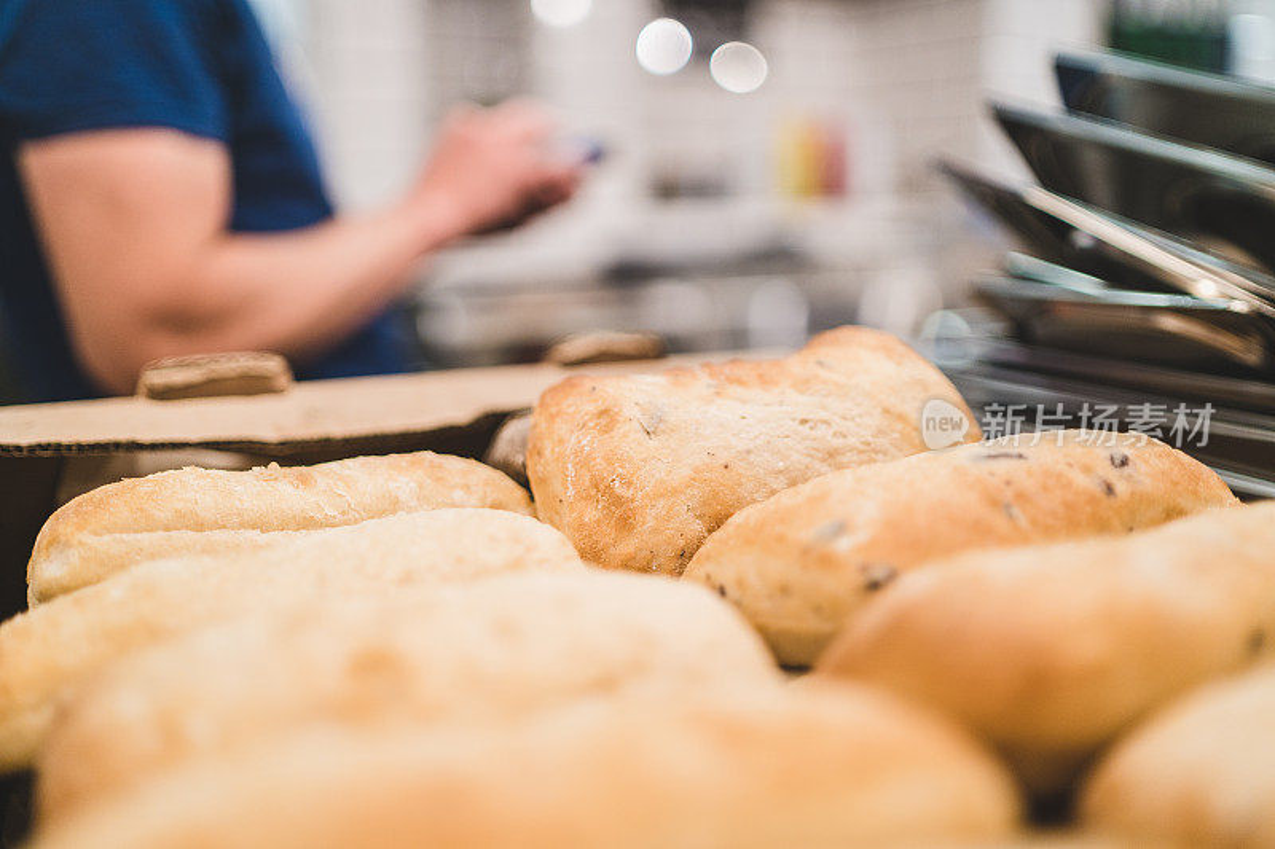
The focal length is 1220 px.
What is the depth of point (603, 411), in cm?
37.5
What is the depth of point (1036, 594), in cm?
24.3
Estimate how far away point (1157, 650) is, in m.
0.24
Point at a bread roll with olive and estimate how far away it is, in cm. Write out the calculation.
Pixel: (934, 521)
Edges: (686, 579), (1207, 469)
Span in the image = sqrt((1207 - 686)**2 + (579 - 469)**2) = 532 px
True span ~ 13.3 cm
Depth = focal length * true span / span in the image = 1220 * 13.3 / 532 = 30.5 cm
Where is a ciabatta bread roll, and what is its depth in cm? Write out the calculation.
Pixel: (587, 784)
Edges: (45, 840), (1001, 768)
Span in the image = sqrt((1001 - 45)**2 + (840 - 768)**2) = 959 px
True span ~ 16.3 cm
Depth = focal length * true span / span in the image = 1220 * 16.3 / 959 = 20.7 cm
